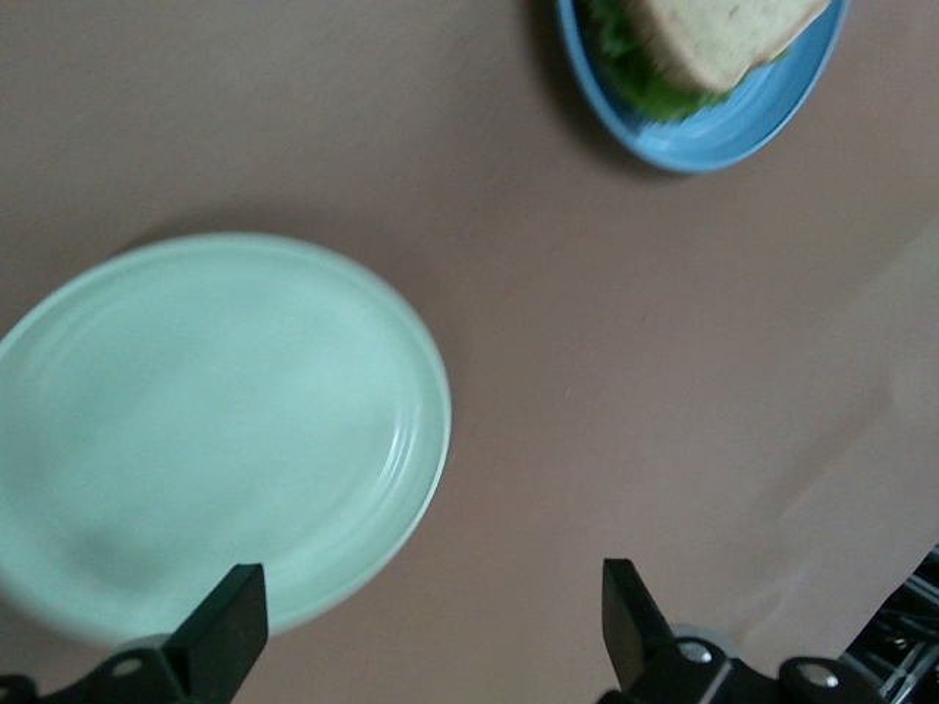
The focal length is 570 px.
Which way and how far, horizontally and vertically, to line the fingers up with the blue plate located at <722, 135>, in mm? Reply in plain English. The offset is 154 mm to the right and 177 mm up.
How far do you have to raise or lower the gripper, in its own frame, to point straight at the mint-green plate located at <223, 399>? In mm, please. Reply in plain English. In the gripper frame, the vertical correction needed to align with the mint-green plate located at <223, 399> is 35 mm up.
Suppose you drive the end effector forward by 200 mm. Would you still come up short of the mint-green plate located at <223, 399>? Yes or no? No
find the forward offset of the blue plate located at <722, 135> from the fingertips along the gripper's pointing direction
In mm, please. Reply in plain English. Roughly 180 mm ahead of the tips.
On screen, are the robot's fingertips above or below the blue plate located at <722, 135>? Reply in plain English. In the picture, the robot's fingertips are below the blue plate located at <722, 135>.
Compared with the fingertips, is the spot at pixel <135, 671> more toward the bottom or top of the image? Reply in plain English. The spot at pixel <135, 671> is closer to the bottom edge than the fingertips.
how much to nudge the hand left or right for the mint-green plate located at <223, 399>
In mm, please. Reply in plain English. For the mint-green plate located at <223, 399>: 103 mm to the left.
